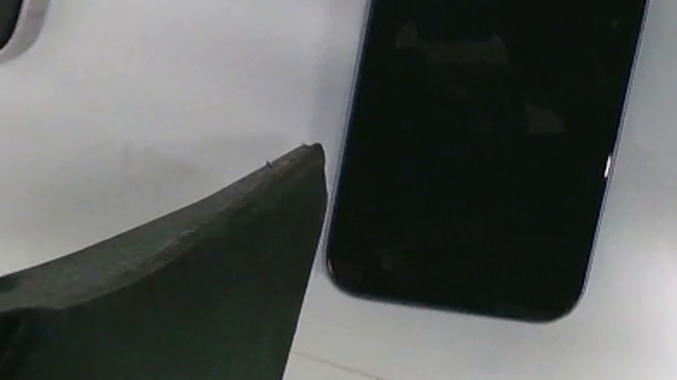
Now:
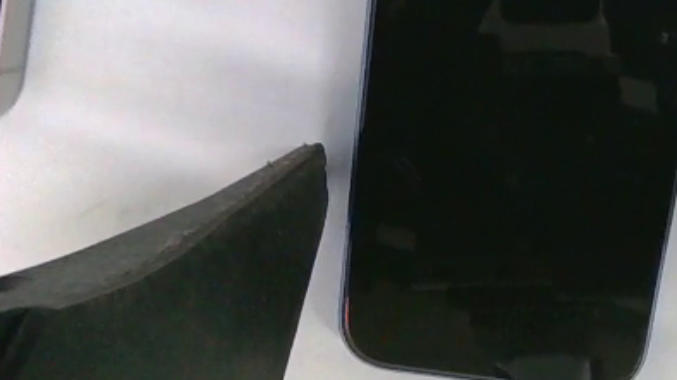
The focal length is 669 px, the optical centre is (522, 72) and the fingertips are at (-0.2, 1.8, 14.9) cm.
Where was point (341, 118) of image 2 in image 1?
[335, 89]
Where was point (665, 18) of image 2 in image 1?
[616, 8]
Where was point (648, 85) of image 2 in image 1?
[596, 66]
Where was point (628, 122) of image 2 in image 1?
[578, 96]
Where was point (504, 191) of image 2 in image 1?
[473, 153]
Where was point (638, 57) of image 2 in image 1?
[590, 39]
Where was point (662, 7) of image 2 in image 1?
out of view
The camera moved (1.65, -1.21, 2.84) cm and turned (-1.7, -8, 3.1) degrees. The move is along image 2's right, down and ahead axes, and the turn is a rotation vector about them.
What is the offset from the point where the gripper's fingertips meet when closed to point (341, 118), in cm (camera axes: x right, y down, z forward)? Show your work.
Same point in image 1: (335, 89)
Lens distortion: small
Corrected for the turn = (335, 89) rotated by (1.7, 8, -3.1) degrees = (433, 76)
Parallax in x = 433 - 341 = 92 px
Pixels from centre = 433 - 522 = -89 px
Depth = (focal length * move right - pixels from centre * move ahead) / parallax = (669 * 1.65 - (-89) * 2.84) / 92 = (1103.85 - (-252.76)) / 92 = 1356.61 / 92 = 14.7 cm
Right of the camera = (x - centre x) * depth / focal length = (341 - 522) * 14.7 / 669 = -4.0 cm
Down from the camera = (y - centre y) * depth / focal length = (118 - 72) * 14.7 / 669 = 1.0 cm
Offset = (right, down, depth) - fingertips = (-4.0, 1.0, 14.7) - (-0.2, 1.8, 14.9) = (-3.8, -0.8, -0.2) cm
Would the fingertips close on that exact spot? maybe
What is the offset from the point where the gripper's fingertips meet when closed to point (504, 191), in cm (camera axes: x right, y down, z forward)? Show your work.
Same point in image 1: (473, 153)
Lens distortion: small
Corrected for the turn = (473, 153) rotated by (1.7, 8, -3.1) degrees = (570, 133)
Parallax in x = 570 - 504 = 66 px
Pixels from centre = 570 - 522 = 48 px
Depth = (focal length * move right - pixels from centre * move ahead) / parallax = (669 * 1.65 - 48 * 2.84) / 66 = (1103.85 - 136.32) / 66 = 967.53 / 66 = 14.7 cm
Right of the camera = (x - centre x) * depth / focal length = (504 - 522) * 14.7 / 669 = -0.4 cm
Down from the camera = (y - centre y) * depth / focal length = (191 - 72) * 14.7 / 669 = 2.6 cm
Offset = (right, down, depth) - fingertips = (-0.4, 2.6, 14.7) - (-0.2, 1.8, 14.9) = (-0.2, 0.8, -0.2) cm
Would the fingertips close on that exact spot? yes
